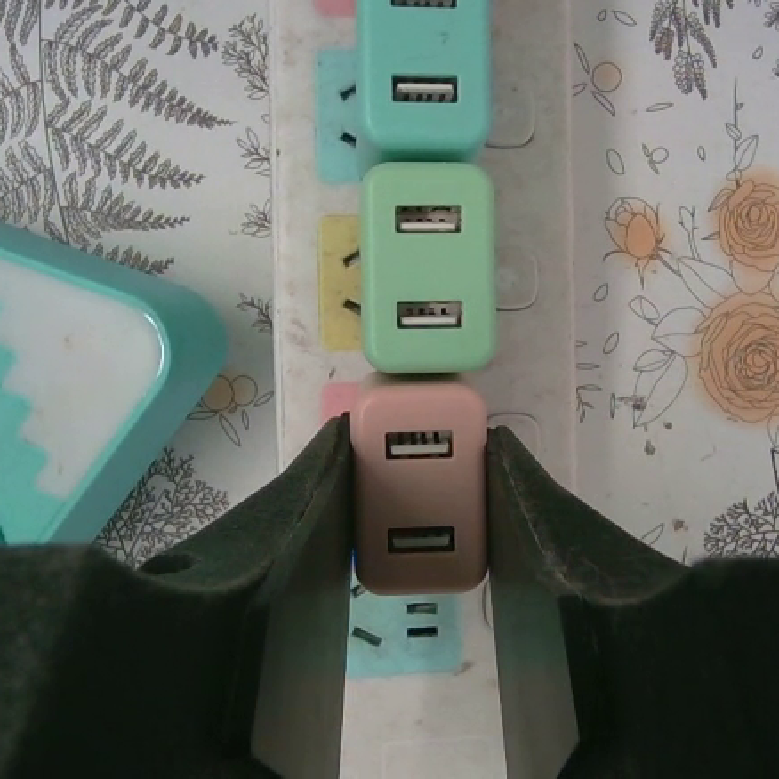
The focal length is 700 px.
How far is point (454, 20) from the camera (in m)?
0.132
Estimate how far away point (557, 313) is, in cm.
18.1
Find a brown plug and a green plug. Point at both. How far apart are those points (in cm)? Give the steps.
Brown plug: at (418, 495), depth ≈ 13.1 cm
Green plug: at (425, 273), depth ≈ 13.4 cm
Offset in the image plane ≈ 4.2 cm
Depth offset = 13.4 - 13.1 = 0.3 cm
Distance = √(offset in the image plane² + depth offset²) = √(4.2² + 0.3²) = 4.2 cm
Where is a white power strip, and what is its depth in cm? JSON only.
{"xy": [538, 370], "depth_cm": 18.1}
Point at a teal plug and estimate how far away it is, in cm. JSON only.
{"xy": [422, 41], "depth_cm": 13.2}
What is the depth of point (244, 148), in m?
0.203
